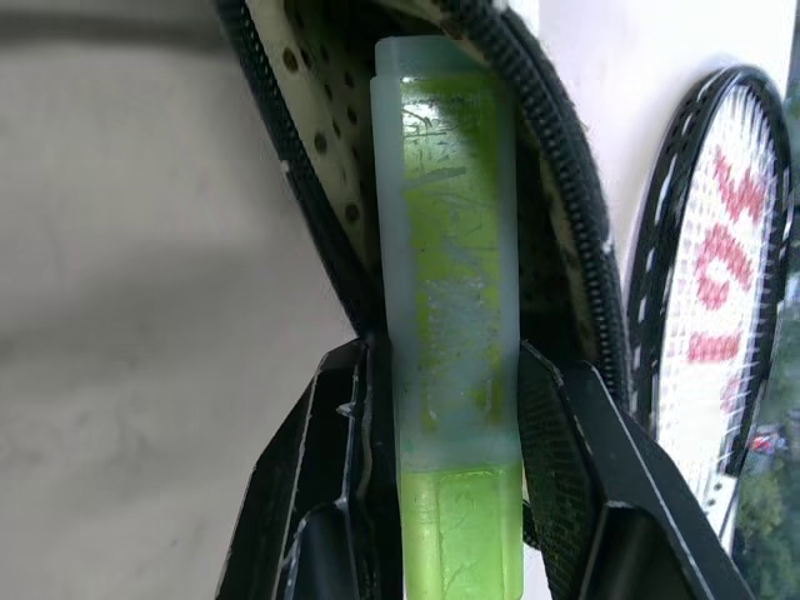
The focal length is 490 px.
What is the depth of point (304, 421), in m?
0.068
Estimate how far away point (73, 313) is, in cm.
10.3
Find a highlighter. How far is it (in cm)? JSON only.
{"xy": [448, 301], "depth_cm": 8.6}
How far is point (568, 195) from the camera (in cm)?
8.3
